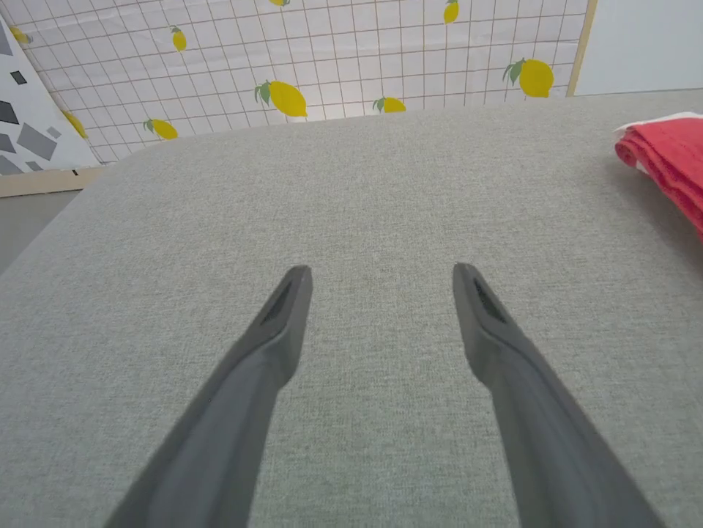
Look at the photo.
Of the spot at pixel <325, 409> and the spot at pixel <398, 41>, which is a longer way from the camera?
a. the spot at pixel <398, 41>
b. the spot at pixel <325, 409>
a.
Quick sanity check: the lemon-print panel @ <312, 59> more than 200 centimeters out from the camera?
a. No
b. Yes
a.
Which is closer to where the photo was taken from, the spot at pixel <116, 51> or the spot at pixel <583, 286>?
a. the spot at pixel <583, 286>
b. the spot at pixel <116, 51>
a.
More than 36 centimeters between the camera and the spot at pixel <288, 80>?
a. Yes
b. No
a.
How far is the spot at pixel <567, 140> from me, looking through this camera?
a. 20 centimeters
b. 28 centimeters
b.
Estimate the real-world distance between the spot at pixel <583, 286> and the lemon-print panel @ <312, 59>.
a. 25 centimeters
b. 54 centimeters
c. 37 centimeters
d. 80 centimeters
d.
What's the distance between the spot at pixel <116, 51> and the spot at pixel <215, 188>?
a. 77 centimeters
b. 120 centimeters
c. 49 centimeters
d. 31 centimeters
a.
